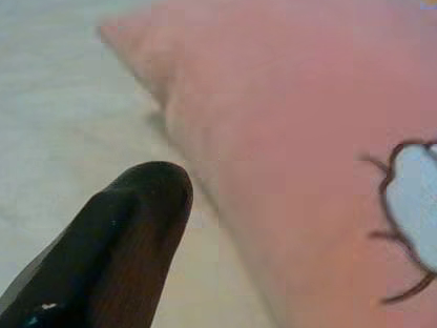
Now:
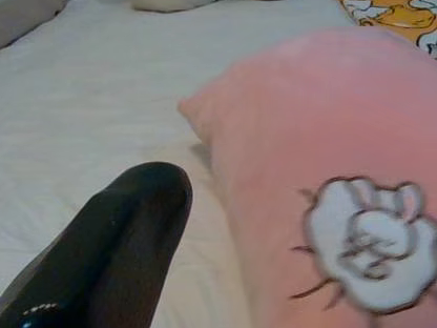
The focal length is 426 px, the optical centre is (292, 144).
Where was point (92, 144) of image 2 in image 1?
[10, 118]
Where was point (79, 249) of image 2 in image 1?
on the gripper
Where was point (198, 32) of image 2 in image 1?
out of view
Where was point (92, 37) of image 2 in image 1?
out of view
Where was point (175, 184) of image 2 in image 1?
on the gripper
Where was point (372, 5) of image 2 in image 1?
out of view
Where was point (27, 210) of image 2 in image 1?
out of view
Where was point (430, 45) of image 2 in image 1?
out of view
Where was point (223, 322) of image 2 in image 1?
out of view
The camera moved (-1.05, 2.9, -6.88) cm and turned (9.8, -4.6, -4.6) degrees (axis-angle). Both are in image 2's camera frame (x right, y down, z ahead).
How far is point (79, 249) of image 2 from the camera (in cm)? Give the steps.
Match in image 1: it moves with the camera, so can't triangulate
Estimated depth ≈ 6.4 cm
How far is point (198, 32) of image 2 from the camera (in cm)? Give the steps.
Match in image 1: out of view, so can't triangulate
Estimated depth ≈ 94.9 cm
